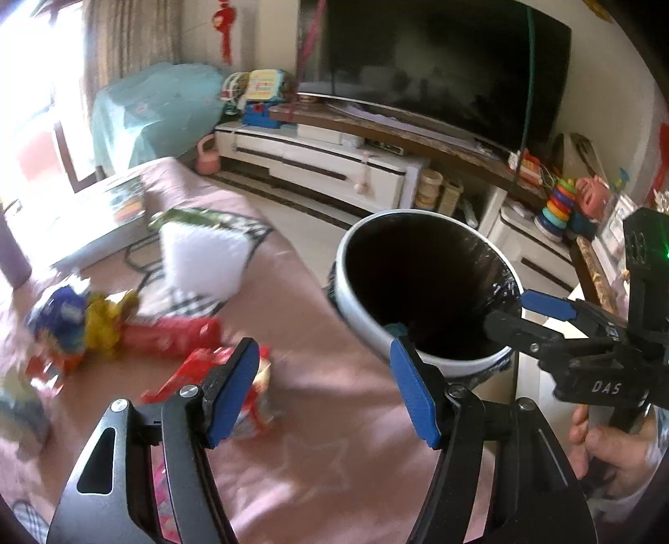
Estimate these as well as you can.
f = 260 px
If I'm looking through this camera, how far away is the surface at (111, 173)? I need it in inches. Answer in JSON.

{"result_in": 50.3}

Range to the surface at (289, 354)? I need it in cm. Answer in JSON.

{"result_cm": 18.7}

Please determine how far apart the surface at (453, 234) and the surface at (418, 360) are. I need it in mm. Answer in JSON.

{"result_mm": 248}

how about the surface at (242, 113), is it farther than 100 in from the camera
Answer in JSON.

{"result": false}

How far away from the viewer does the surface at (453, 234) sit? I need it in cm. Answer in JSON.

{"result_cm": 28.9}

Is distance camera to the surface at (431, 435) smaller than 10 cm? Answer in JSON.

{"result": true}

